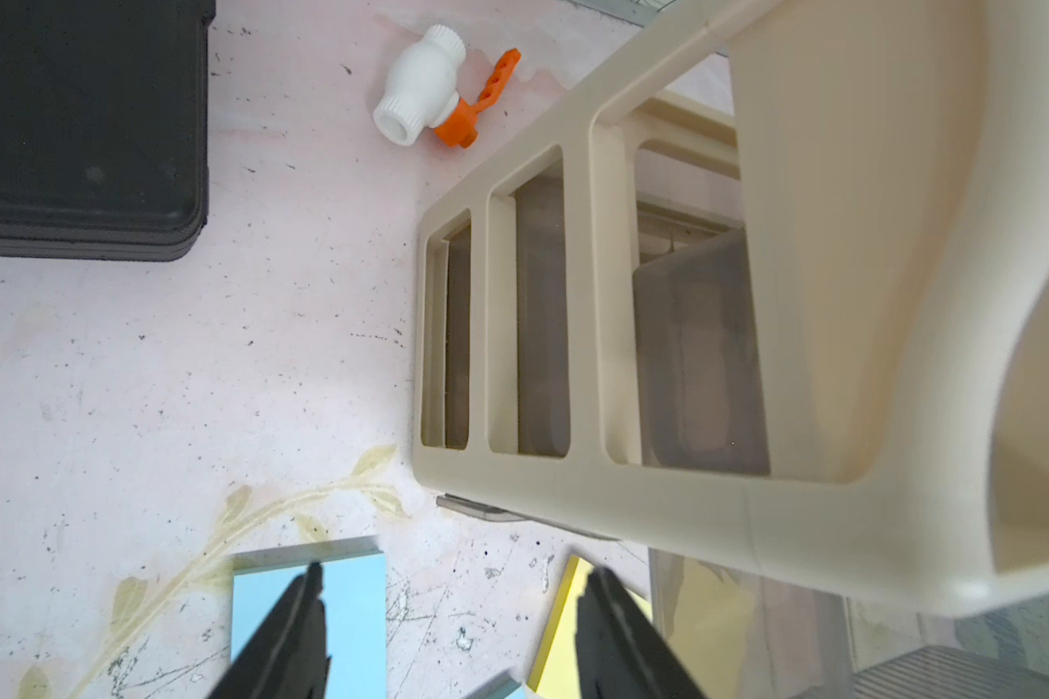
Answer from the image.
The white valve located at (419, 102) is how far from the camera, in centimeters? Approximately 32.9 centimeters.
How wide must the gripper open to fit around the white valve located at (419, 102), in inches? Close to 1.8 inches.
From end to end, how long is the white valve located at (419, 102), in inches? It's about 3.0 inches long.
